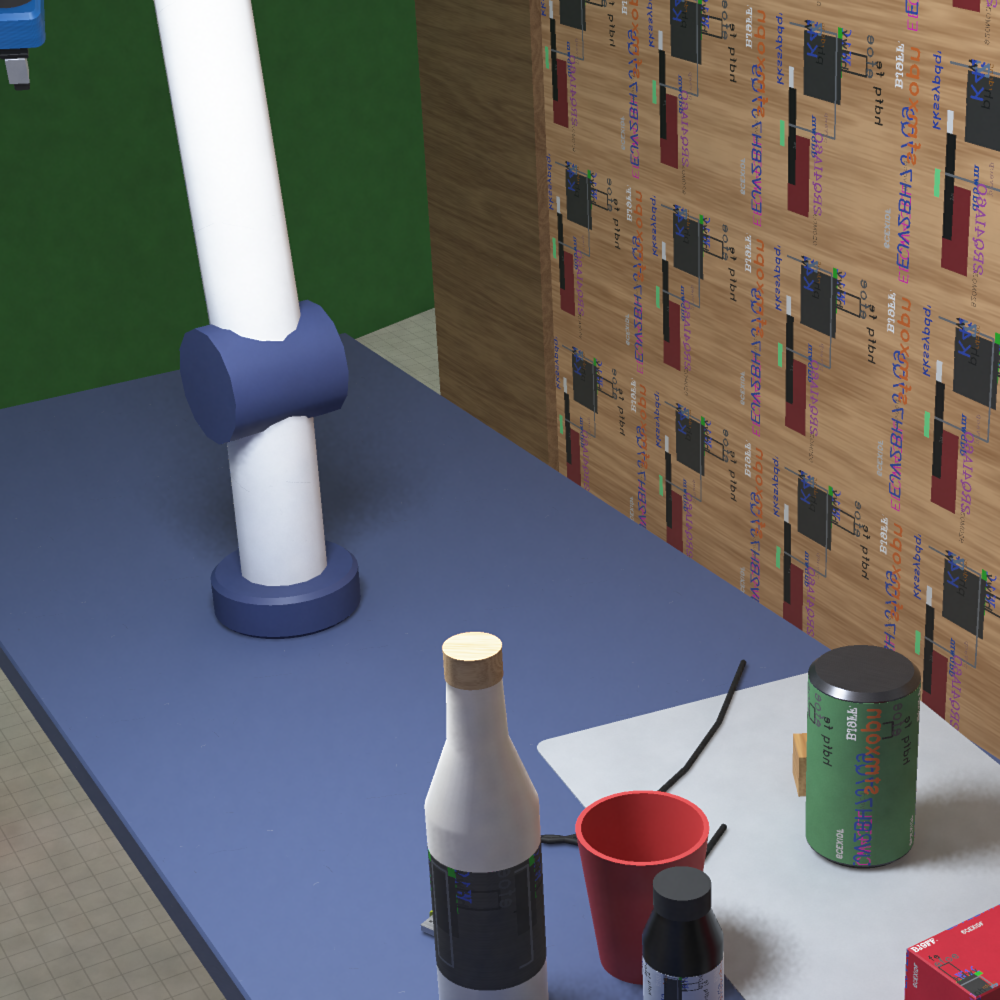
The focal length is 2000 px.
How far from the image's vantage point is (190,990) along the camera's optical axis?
2.501 meters

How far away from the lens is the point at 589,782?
1.312 meters

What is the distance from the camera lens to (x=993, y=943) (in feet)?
3.323

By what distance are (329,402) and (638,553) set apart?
30.0 centimetres

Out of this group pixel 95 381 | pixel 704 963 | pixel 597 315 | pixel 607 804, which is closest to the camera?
pixel 704 963

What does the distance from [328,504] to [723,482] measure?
19.10 inches

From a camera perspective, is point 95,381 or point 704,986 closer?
point 704,986

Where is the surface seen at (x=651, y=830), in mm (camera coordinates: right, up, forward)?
(87, -189, 1145)

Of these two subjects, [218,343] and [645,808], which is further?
[218,343]

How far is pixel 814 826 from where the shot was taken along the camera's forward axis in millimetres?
1215

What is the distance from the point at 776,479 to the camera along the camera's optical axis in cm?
195.6

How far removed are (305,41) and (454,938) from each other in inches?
139.53

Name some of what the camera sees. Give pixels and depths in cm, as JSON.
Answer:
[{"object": "bottle", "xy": [484, 840], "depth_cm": 102.0}, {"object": "can", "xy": [862, 755], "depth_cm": 117.2}]

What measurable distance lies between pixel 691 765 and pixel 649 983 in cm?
29.5

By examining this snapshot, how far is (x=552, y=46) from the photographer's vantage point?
214.2 centimetres

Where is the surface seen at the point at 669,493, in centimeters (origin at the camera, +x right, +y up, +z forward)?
(18.2, 0.7, 214.8)

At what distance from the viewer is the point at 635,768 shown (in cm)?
132.4

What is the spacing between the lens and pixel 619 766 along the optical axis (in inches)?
52.27
